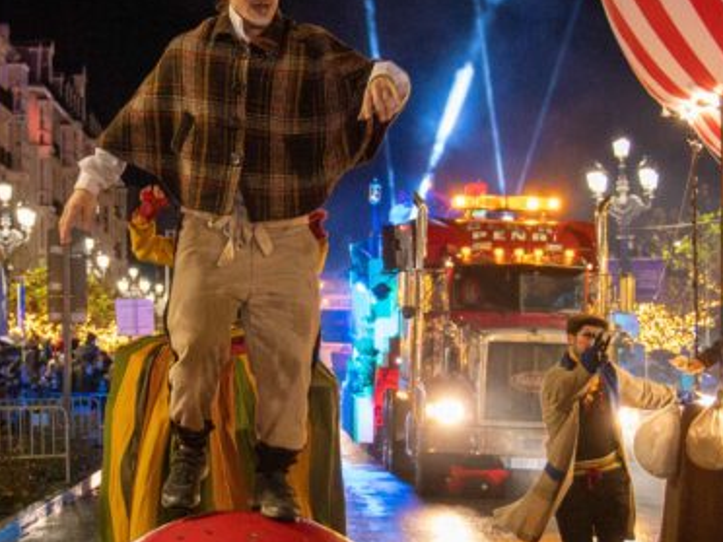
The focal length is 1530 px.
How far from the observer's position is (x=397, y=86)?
5.26 metres

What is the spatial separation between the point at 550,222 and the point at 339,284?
11493mm

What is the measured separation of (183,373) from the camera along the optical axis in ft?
16.5

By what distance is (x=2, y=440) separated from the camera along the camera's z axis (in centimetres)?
2411

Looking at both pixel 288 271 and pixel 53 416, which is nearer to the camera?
pixel 288 271

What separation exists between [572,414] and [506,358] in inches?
437

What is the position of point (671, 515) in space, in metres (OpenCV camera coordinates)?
(1.96, 1.57, 9.95)

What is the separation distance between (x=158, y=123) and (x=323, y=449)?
4.28 ft

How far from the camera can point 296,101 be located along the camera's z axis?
210 inches

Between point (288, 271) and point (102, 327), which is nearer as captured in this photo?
point (288, 271)

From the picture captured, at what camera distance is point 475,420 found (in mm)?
20994

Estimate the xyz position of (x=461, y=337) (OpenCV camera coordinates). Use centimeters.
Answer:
(137, 92, 2134)

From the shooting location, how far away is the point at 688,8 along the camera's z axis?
15490mm

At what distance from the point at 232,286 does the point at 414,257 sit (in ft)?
55.7

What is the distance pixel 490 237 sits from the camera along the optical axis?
2186 cm

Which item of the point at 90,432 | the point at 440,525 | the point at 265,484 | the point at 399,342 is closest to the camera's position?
the point at 265,484

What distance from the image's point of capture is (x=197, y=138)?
17.3ft

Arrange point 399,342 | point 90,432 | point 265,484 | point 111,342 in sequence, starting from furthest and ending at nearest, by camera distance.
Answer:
point 111,342 → point 90,432 → point 399,342 → point 265,484

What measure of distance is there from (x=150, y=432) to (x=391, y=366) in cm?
1961

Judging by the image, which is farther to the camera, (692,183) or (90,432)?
(90,432)

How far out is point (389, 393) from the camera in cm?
2489

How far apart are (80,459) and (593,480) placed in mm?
16658

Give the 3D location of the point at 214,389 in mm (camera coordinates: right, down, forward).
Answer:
(-491, 397, 5087)
